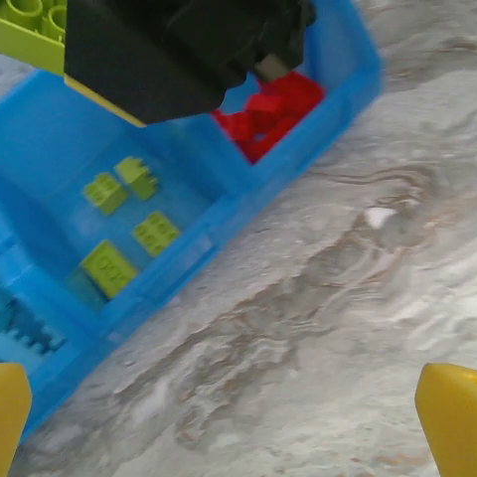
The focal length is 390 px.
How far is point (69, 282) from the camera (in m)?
0.282
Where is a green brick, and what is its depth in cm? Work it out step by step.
Position in the image: (132, 169)
Opposite edges: (122, 160), (155, 193)
Apparent size = sqrt((155 - 122)^2 + (193 - 160)^2) = 47 px
Real size ≈ 4.4 cm
Depth = focal length * real size / apparent size = 390 * 4.4 / 47 = 36.5 cm
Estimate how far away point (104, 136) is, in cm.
43.9
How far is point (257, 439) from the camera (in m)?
0.258
